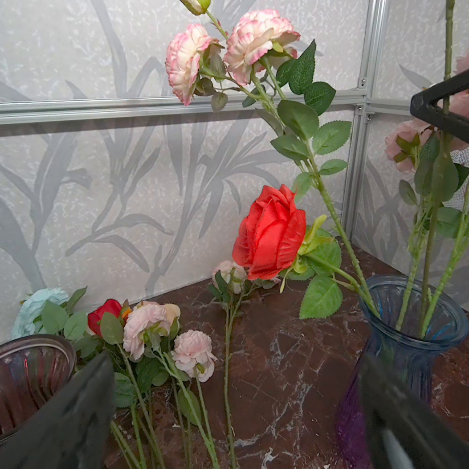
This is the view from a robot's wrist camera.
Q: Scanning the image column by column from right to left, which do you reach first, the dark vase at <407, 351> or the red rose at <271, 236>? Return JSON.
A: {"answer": "the dark vase"}
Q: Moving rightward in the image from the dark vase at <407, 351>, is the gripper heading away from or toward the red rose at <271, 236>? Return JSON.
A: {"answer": "away from"}
